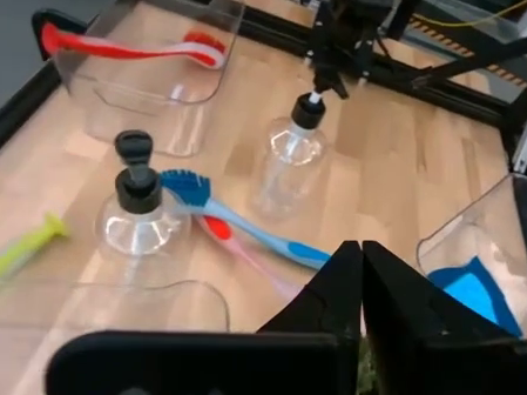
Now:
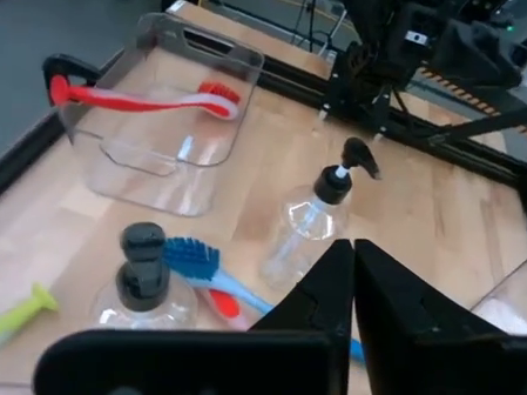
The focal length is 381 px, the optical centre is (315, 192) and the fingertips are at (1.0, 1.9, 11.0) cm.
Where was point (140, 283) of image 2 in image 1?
[136, 183]
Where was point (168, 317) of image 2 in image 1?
[166, 228]
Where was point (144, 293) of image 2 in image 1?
[141, 192]
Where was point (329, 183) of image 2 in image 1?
[304, 110]
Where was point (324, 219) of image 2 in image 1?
[304, 145]
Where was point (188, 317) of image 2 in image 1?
[182, 229]
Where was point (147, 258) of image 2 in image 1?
[141, 160]
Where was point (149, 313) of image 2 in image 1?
[147, 216]
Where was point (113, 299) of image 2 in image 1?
[114, 208]
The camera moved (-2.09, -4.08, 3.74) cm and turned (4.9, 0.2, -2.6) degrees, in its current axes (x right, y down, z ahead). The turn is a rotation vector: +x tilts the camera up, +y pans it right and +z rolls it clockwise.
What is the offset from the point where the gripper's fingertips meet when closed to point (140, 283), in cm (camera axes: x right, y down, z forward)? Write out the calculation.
In image 1: (136, 183)
Lens distortion: small
Without the rotation = (136, 183) rotated by (-4.9, -0.2, 2.6) degrees = (134, 207)
Disparity in y = 207 - 283 = -76 px
Pixels from centre = 207 - 192 = 15 px
Depth = (focal length * move down - pixels from centre * move ahead) / disparity = (381 * (-4.08) - 15 * 3.74) / (-76) = (-1554.48 - 56.1) / (-76) = -1610.58 / (-76) = 21.2 cm
Right of the camera = (x - centre x) * depth / focal length = (140 - 315) * 21.2 / 381 = -9.7 cm
Down from the camera = (y - centre y) * depth / focal length = (283 - 192) * 21.2 / 381 = 5.1 cm
Offset = (right, down, depth) - fingertips = (-9.7, 5.1, 21.2) - (1.0, 1.9, 11.0) = (-10.7, 3.2, 10.2) cm
Between the fingers? no
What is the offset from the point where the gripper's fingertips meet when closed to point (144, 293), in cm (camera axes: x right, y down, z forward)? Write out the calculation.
In image 1: (141, 192)
Lens distortion: small
Without the rotation = (141, 192) rotated by (-4.9, -0.2, 2.6) degrees = (138, 217)
Disparity in y = 217 - 293 = -76 px
Pixels from centre = 217 - 192 = 25 px
Depth = (focal length * move down - pixels from centre * move ahead) / disparity = (381 * (-4.08) - 25 * 3.74) / (-76) = (-1554.48 - 93.5) / (-76) = -1647.98 / (-76) = 21.7 cm
Right of the camera = (x - centre x) * depth / focal length = (144 - 315) * 21.7 / 381 = -9.7 cm
Down from the camera = (y - centre y) * depth / focal length = (293 - 192) * 21.7 / 381 = 5.8 cm
Offset = (right, down, depth) - fingertips = (-9.7, 5.8, 21.7) - (1.0, 1.9, 11.0) = (-10.7, 3.9, 10.7) cm
Between the fingers? no
